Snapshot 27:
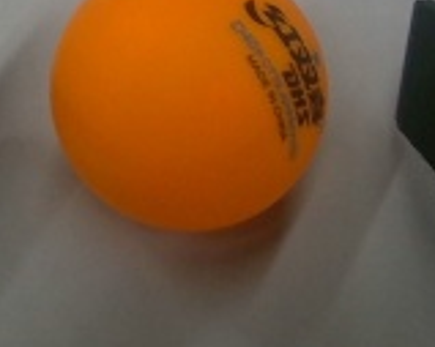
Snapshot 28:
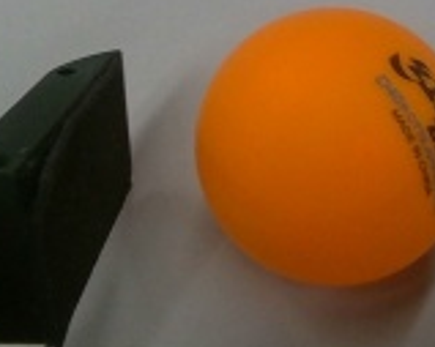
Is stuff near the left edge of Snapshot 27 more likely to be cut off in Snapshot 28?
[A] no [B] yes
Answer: A
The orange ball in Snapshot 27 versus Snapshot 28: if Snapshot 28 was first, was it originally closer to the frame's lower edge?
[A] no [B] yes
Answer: B
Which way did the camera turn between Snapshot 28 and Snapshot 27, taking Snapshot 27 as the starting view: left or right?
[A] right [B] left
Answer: B
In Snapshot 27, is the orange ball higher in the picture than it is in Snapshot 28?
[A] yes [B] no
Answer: A
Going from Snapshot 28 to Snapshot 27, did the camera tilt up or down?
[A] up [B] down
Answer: B
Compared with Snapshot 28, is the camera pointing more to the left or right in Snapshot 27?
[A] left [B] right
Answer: B
